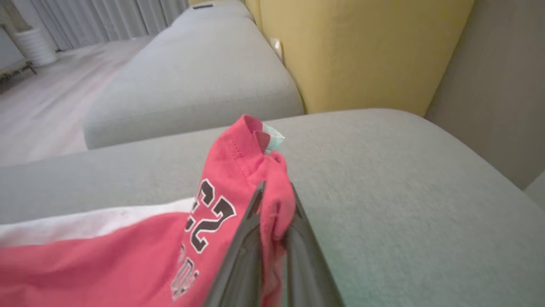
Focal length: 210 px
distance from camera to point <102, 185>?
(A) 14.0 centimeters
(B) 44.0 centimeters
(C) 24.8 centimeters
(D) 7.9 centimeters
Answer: C
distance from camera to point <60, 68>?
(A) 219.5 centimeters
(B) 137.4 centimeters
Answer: A
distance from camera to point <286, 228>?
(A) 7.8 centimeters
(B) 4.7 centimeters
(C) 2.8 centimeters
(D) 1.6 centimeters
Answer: A
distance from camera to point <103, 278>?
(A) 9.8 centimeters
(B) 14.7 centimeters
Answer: B
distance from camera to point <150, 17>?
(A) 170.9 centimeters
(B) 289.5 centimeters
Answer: B
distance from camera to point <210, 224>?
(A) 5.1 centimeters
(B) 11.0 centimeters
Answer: B
